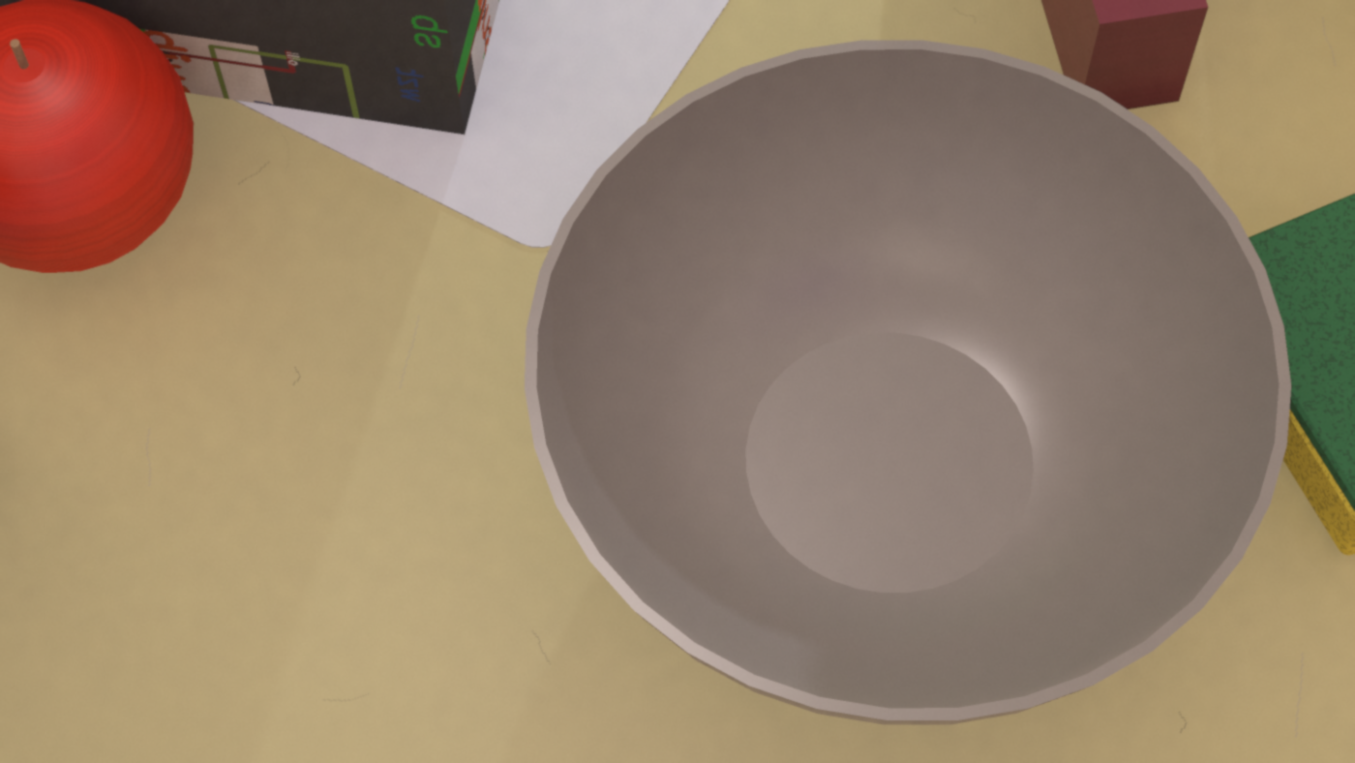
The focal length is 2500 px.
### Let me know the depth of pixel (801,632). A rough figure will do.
About 65 cm from the camera.

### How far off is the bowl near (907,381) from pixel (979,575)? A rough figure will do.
Just about 6 cm.

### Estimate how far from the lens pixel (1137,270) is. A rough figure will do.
Estimated at 67 cm.

